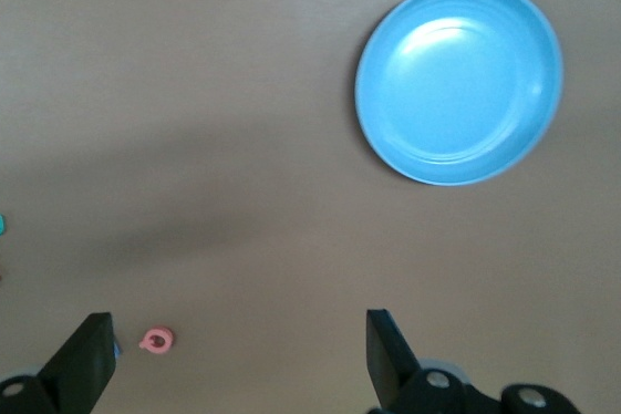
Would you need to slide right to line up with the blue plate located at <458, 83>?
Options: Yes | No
Yes
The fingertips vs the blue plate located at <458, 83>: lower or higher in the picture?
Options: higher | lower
lower
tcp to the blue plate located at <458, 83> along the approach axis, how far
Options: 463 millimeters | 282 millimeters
282 millimeters
